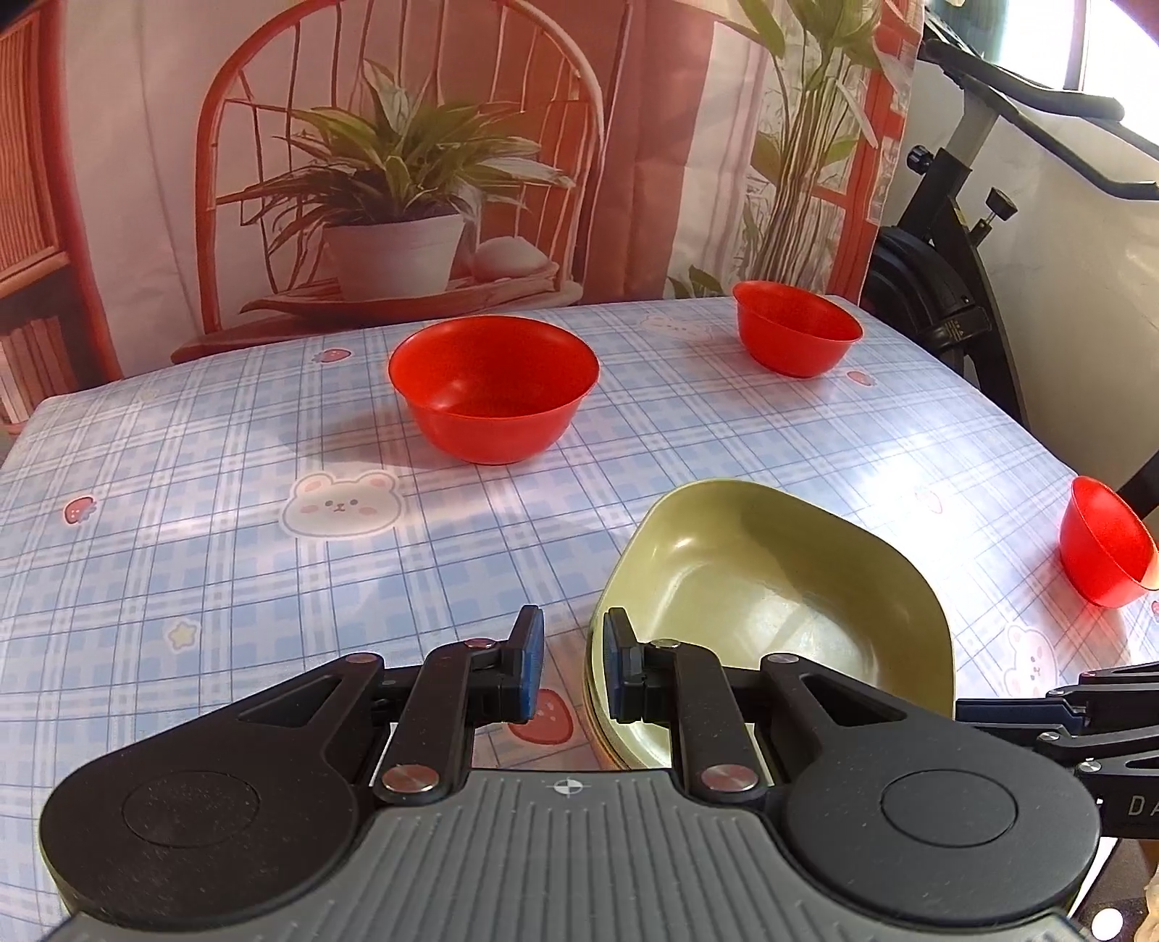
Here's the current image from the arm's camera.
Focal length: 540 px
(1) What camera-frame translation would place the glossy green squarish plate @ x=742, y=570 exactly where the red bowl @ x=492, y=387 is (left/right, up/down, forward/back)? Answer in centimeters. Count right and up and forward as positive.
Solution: -12.6, 10.2, 11.2
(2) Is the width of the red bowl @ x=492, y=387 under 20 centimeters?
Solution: Yes.
